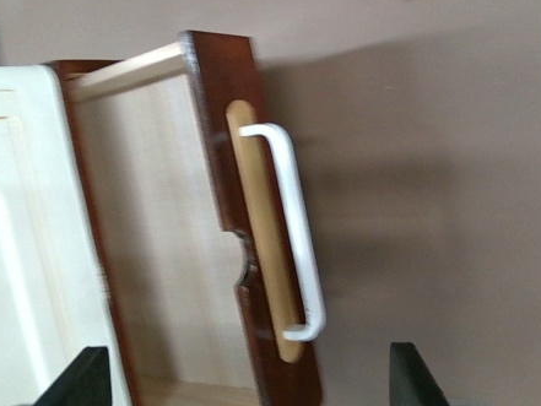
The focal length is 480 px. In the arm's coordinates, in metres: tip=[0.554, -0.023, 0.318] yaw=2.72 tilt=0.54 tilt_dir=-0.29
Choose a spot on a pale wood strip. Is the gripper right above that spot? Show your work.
Pale wood strip: at (263, 232)
Spot straight below the gripper: (445, 163)
Offset right in the picture: about -0.080 m
Offset up in the picture: about -0.022 m
Picture right, in the arm's axes = (cos(yaw), sin(yaw)) = (cos(2.72), sin(2.72)) = (-0.912, 0.409)
Picture up, in the arm's axes = (-sin(yaw), cos(yaw)) = (-0.409, -0.912)
Move = offset right * picture right + offset up * picture up = -0.080 * (-0.912, 0.409) + (-0.022) * (-0.409, -0.912) = (0.082, -0.013) m
Target = tip + move = (0.554, -0.023) + (0.082, -0.013) = (0.636, -0.036) m
Length of the move = sqrt(0.082^2 + (-0.013)^2) = 0.083 m
Lined up (within 0.02 m)? 0.083 >= 0.02, so no
